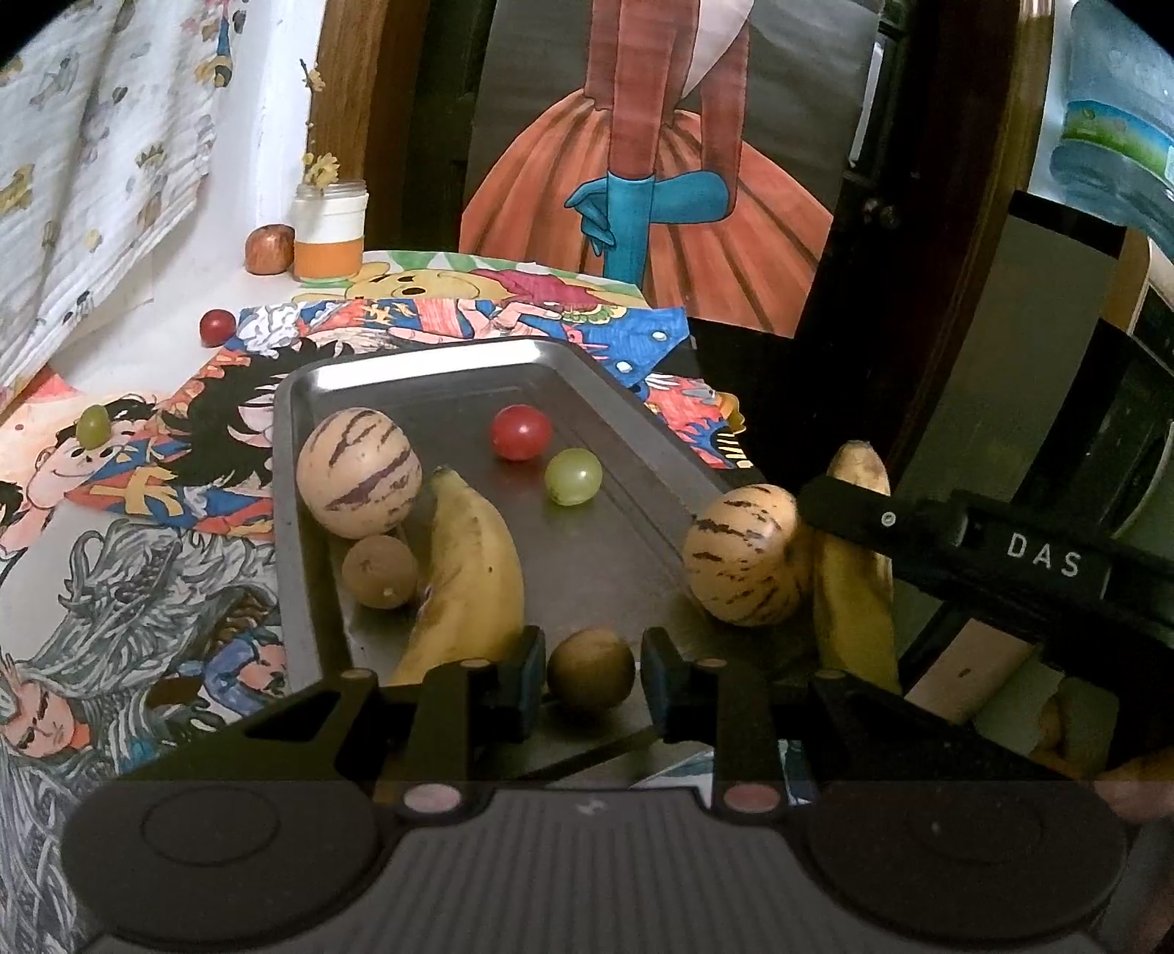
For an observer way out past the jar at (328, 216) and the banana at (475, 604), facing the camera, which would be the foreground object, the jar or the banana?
the jar
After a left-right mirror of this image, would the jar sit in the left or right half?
right
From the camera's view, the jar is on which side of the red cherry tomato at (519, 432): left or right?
left
